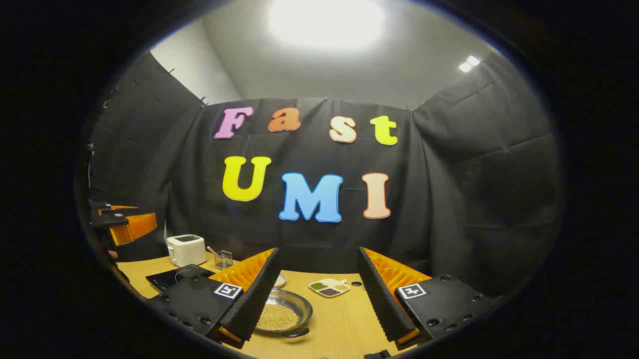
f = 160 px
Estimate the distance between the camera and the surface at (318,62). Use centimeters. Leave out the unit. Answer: 151.1
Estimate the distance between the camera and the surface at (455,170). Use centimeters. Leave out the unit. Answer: 70.5
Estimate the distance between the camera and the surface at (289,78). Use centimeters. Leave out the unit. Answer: 178.9
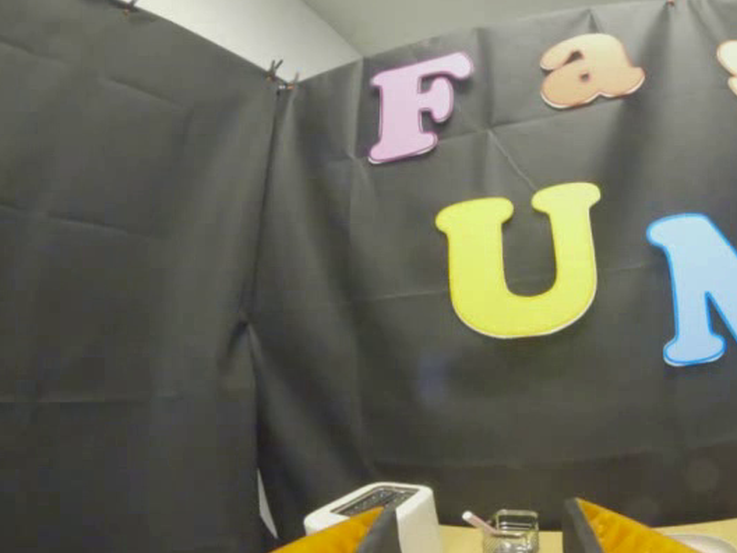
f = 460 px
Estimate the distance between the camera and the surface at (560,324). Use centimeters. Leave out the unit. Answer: 78.6
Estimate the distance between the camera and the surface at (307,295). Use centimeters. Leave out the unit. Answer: 108.2
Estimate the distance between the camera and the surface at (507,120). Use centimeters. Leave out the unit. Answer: 93.4
